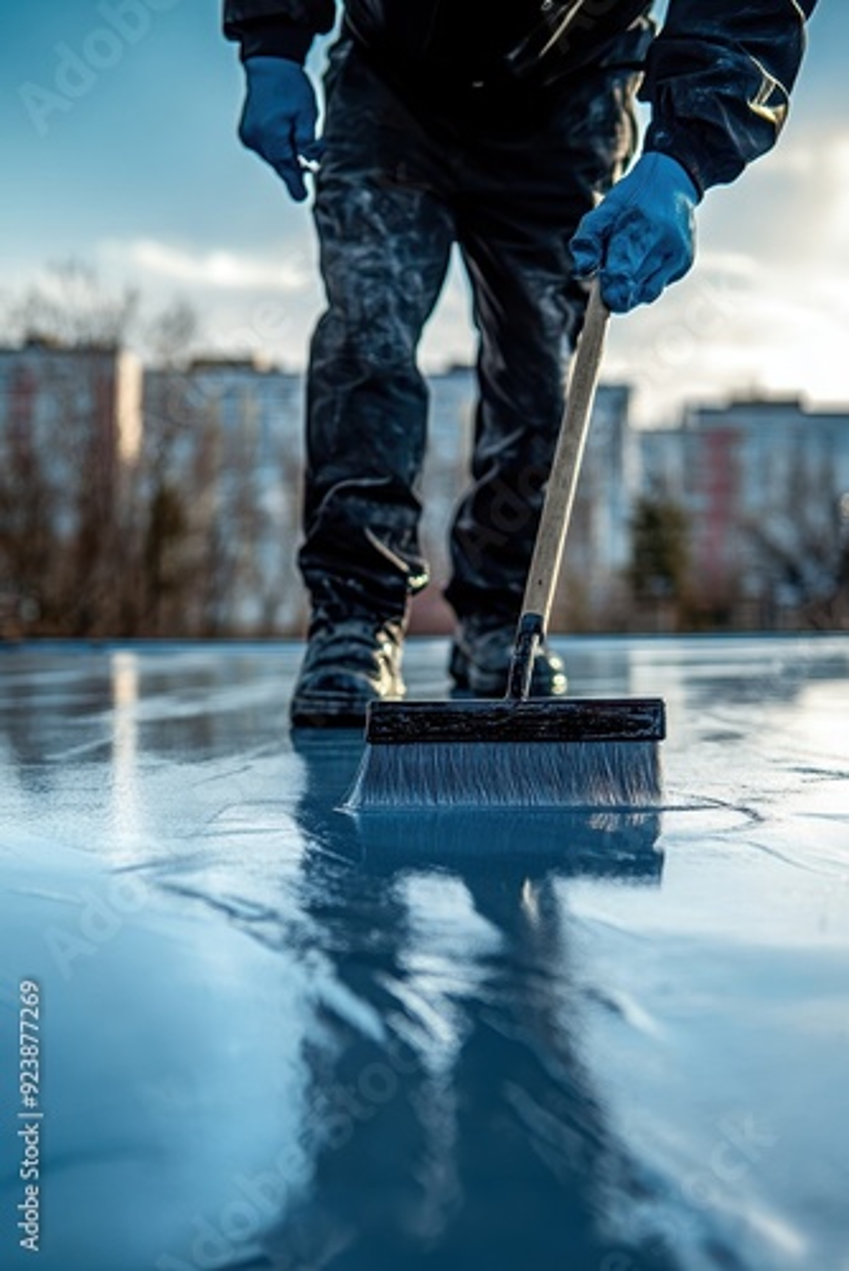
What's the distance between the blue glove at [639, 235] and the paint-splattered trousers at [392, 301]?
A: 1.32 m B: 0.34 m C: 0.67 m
C
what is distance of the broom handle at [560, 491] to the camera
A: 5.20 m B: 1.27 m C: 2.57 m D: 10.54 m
C
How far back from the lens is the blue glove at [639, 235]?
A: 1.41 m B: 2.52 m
B
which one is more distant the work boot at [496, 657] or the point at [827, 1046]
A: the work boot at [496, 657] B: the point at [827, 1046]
A
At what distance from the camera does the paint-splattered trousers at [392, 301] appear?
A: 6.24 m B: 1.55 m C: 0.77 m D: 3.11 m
D
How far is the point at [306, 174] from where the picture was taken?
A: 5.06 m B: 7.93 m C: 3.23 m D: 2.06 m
C
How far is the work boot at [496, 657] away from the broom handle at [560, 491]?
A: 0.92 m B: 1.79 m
A
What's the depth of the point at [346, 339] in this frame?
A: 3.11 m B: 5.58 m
A
